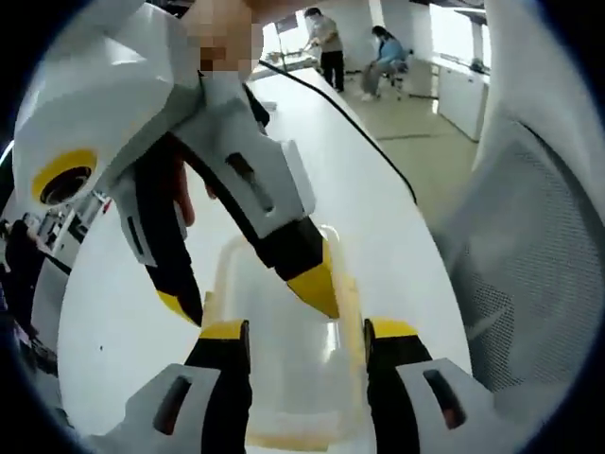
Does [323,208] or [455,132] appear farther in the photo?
[455,132]

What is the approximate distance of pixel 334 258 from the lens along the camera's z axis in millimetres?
221

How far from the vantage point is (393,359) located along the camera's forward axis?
61 millimetres

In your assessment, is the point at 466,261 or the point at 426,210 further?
the point at 426,210

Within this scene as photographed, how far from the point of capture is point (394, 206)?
258 millimetres

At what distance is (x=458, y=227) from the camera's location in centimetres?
19.4

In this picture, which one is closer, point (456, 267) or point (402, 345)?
point (402, 345)

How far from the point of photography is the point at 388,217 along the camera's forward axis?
0.819ft

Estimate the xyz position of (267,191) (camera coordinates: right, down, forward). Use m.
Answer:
(-0.015, -0.013, 0.071)

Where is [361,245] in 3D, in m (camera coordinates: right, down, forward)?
(0.064, 0.021, 0.232)

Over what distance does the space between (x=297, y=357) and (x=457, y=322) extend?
0.17 m

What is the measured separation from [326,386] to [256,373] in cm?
7.2

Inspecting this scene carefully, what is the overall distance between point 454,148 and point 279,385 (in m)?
2.27

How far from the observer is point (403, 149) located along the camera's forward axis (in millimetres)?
1589

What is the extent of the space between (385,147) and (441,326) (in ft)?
5.93

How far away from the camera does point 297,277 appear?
8.8cm

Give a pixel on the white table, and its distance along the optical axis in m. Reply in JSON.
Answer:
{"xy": [378, 189], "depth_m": 0.283}

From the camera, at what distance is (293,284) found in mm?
90
